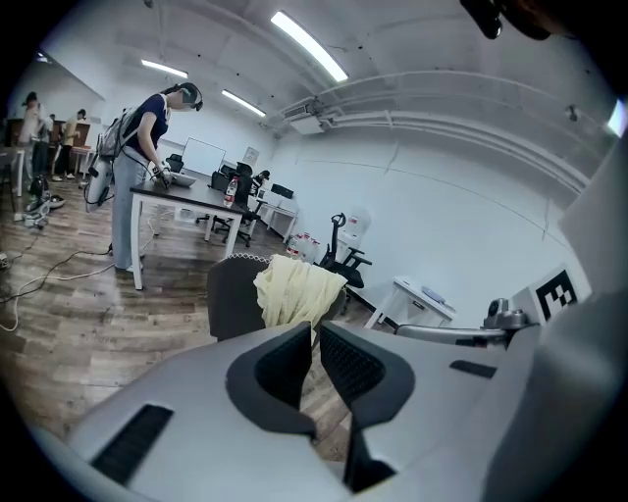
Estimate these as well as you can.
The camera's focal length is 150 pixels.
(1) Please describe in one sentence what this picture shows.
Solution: The picture shows a wide-angle view of a room with a wood-look floor, where a person wearing a backpack stands at a table and a pale yellow cloth hangs in front of the gripper.
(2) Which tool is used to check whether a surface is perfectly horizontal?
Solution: A spirit level
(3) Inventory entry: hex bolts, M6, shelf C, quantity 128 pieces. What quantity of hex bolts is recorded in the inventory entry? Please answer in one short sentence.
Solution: The recorded quantity is 128 pieces.
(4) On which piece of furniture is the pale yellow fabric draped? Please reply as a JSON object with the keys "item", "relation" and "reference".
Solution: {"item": "pale yellow fabric", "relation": "on", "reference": "chair"}
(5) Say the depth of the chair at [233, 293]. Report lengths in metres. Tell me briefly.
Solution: Roughly 0.32 metres from the viewpoint.
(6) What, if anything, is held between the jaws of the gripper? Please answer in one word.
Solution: Nothing
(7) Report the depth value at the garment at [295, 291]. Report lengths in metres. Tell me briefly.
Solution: Roughly 0.26 metres from the viewpoint.
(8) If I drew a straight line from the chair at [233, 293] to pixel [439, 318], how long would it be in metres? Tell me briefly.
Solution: Around 2.15 metres, point to point.
